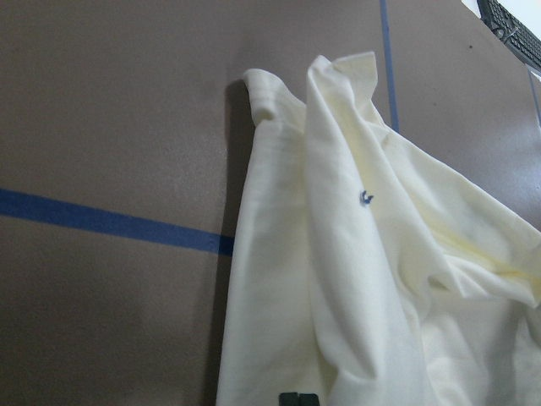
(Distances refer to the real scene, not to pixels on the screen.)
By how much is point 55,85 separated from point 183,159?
63mm

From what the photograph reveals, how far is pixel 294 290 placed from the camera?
209mm

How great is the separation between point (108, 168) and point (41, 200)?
3.0cm

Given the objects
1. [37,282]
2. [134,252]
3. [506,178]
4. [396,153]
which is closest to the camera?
[37,282]

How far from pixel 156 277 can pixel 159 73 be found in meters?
0.103

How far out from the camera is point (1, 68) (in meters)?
0.156

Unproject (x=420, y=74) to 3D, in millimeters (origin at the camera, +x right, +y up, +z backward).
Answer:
(149, 130, -390)

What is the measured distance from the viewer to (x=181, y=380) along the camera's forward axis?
16.7cm

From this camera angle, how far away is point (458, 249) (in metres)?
0.311

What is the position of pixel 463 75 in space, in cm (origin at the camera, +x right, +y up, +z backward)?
(22.7, 15.3, -46.3)

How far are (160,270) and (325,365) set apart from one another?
96 millimetres

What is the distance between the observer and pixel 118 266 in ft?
0.539

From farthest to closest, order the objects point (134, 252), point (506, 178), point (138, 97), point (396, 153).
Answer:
point (506, 178), point (396, 153), point (138, 97), point (134, 252)

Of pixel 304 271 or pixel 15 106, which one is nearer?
pixel 15 106

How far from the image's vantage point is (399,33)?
385 millimetres

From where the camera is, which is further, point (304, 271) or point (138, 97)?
point (304, 271)

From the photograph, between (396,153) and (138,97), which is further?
(396,153)

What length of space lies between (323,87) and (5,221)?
0.179 m

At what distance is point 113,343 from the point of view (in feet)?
0.508

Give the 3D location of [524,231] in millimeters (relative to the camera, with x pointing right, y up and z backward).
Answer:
(212, -22, -327)

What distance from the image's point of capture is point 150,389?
6.24 inches

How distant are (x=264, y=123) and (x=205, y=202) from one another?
63 millimetres

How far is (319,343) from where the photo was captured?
194mm
